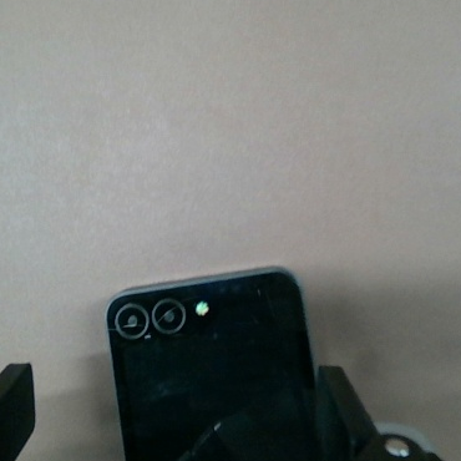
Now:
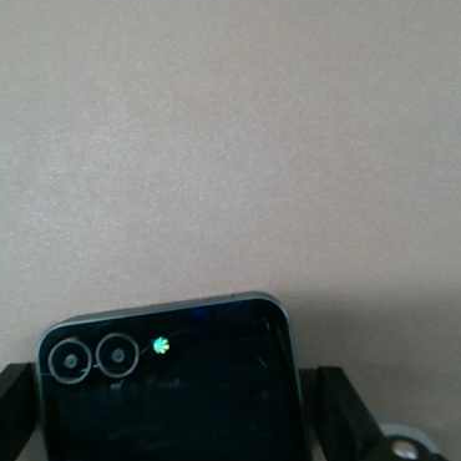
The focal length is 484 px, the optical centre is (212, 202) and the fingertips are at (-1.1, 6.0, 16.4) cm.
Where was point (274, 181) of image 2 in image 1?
[288, 177]
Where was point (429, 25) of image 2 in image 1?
[425, 35]
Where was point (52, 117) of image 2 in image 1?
[107, 128]
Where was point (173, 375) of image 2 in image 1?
[211, 331]
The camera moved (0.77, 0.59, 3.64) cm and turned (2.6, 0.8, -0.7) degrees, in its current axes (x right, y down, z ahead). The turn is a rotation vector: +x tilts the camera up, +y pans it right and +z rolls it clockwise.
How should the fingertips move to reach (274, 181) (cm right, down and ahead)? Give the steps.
Same point in image 1: (288, 177)
Lens distortion: small
Corrected for the turn = (288, 177) rotated by (-2.6, -0.8, 0.7) degrees = (281, 200)
Shift in y = 200 - 181 = 19 px
Pixels from centre = 200 - 202 = -2 px
Depth = (focal length * move down - pixels from centre * move ahead) / shift = (484 * 0.59 - (-2) * 3.64) / 19 = (285.56 - (-7.28)) / 19 = 292.84 / 19 = 15.4 cm
Right of the camera = (x - centre x) * depth / focal length = (274 - 212) * 15.4 / 484 = 2.0 cm
Down from the camera = (y - centre y) * depth / focal length = (181 - 202) * 15.4 / 484 = -0.7 cm
Offset = (right, down, depth) - fingertips = (2.0, -0.7, 15.4) - (-1.1, 6.0, 16.4) = (3.1, -6.7, -1.0) cm
Between the fingers? no
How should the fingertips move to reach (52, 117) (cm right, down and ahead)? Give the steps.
Same point in image 1: (107, 128)
Lens distortion: small
Corrected for the turn = (107, 128) rotated by (-2.6, -0.8, 0.7) degrees = (101, 149)
Shift in x = 101 - 52 = 49 px
Pixels from centre = 101 - 212 = -111 px
Depth = (focal length * move right - pixels from centre * move ahead) / shift = (484 * 0.77 - (-111) * 3.64) / 49 = (372.68 - (-404.04)) / 49 = 776.72 / 49 = 15.9 cm
Right of the camera = (x - centre x) * depth / focal length = (52 - 212) * 15.9 / 484 = -5.3 cm
Down from the camera = (y - centre y) * depth / focal length = (117 - 202) * 15.9 / 484 = -2.8 cm
Offset = (right, down, depth) - fingertips = (-5.3, -2.8, 15.9) - (-1.1, 6.0, 16.4) = (-4.2, -8.8, -0.5) cm
Between the fingers? no
